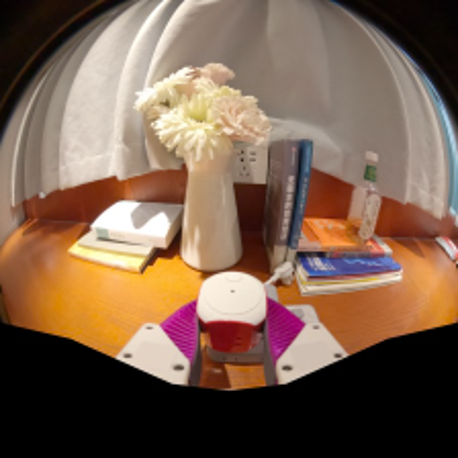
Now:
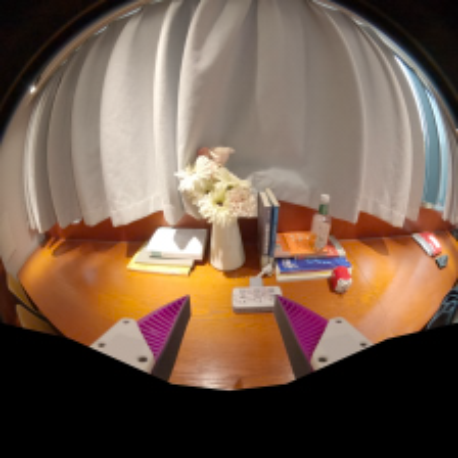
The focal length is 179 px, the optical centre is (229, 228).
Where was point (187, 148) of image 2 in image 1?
[163, 61]
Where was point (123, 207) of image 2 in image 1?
[74, 162]
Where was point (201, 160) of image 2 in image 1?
[180, 72]
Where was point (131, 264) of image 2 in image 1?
[74, 248]
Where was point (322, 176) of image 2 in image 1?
[357, 138]
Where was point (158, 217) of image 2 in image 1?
[121, 187]
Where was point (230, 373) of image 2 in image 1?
out of view
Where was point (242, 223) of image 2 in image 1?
[240, 198]
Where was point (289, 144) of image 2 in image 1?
[312, 89]
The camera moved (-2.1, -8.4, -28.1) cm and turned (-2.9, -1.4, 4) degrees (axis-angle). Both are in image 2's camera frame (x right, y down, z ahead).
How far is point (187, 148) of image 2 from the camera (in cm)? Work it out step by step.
Same point in image 1: (163, 61)
Lens distortion: too large to triangulate
Depth ≈ 46.7 cm
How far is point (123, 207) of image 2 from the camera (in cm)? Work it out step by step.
Same point in image 1: (74, 162)
Lens distortion: too large to triangulate
Depth ≈ 59.3 cm
